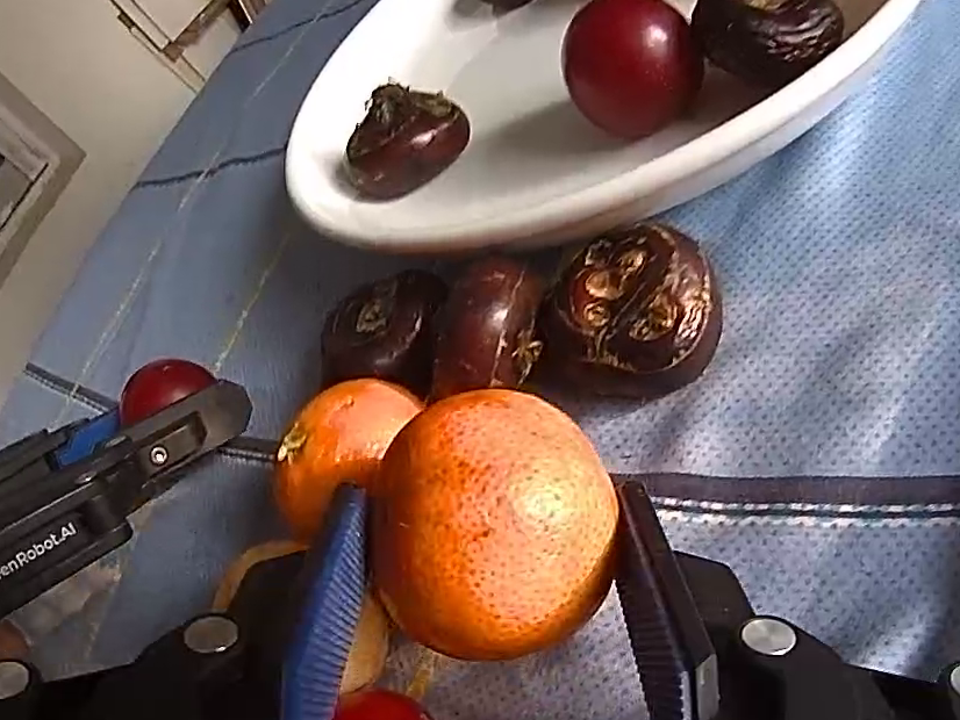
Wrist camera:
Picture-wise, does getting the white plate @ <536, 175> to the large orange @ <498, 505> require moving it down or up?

Down

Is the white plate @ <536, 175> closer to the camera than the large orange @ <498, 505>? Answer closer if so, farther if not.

Farther

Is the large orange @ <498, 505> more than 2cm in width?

Yes

